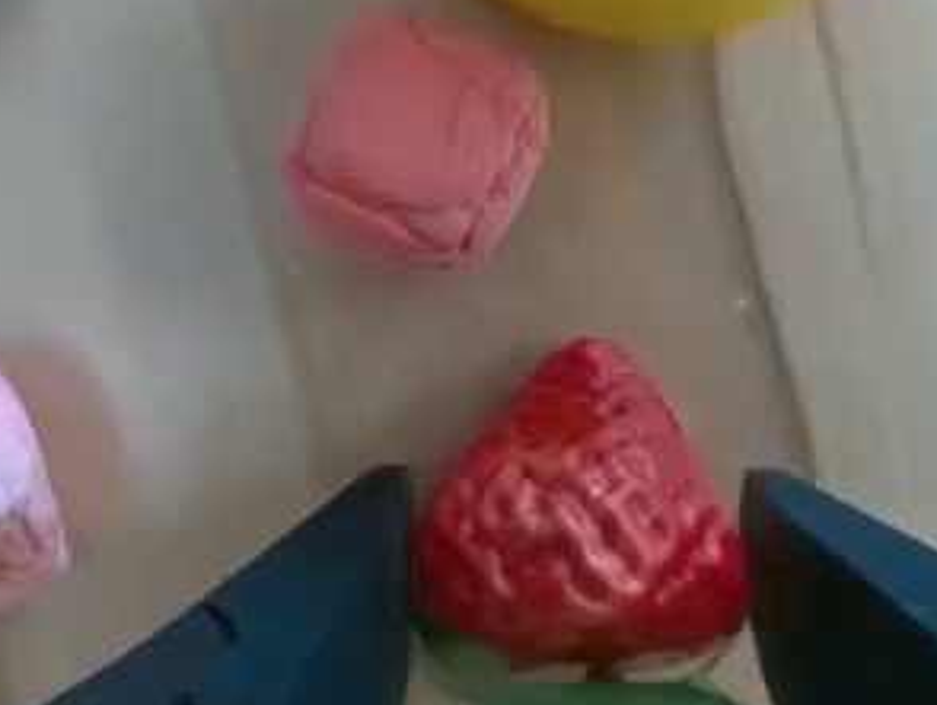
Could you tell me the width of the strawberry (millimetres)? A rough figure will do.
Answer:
Approx. 29mm.
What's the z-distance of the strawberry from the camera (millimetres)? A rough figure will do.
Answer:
Approx. 90mm.
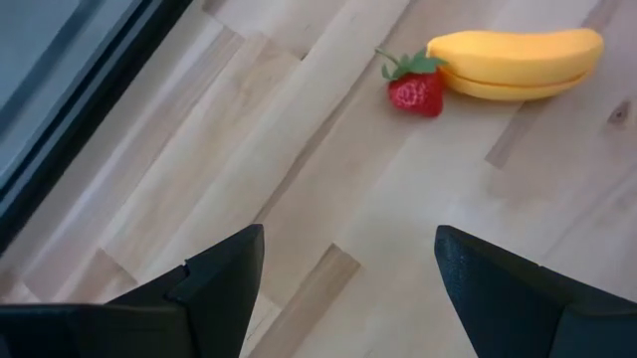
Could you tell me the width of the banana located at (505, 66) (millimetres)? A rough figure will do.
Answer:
Approx. 35mm.
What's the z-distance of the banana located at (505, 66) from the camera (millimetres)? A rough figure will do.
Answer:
Approx. 171mm.
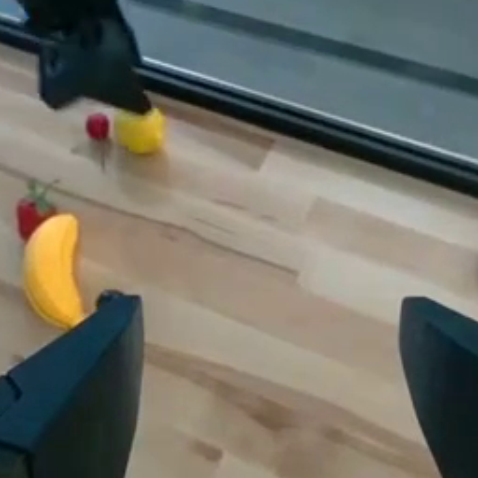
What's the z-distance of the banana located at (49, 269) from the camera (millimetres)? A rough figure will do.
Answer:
Approx. 440mm.
